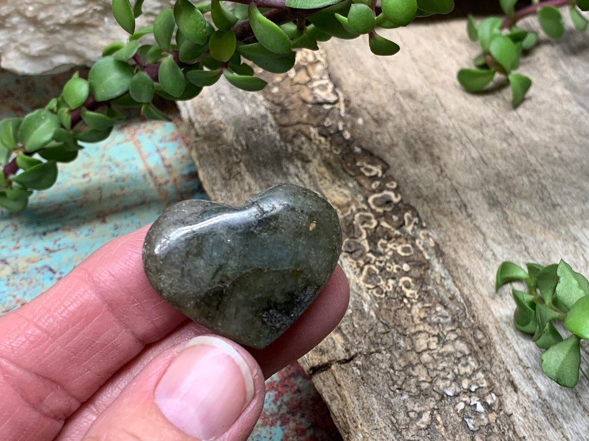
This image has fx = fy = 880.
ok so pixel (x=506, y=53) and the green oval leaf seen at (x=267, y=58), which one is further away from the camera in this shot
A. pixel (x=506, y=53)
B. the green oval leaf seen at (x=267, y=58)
A. pixel (x=506, y=53)

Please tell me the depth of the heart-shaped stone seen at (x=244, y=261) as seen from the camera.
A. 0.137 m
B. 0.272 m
A. 0.137 m

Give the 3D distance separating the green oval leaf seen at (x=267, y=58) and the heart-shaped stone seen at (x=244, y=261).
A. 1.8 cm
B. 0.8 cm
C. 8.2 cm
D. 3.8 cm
D. 3.8 cm

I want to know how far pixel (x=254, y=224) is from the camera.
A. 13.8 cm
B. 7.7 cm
A. 13.8 cm

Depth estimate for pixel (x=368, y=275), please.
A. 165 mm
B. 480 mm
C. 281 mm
A. 165 mm

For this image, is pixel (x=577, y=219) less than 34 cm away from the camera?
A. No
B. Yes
B. Yes

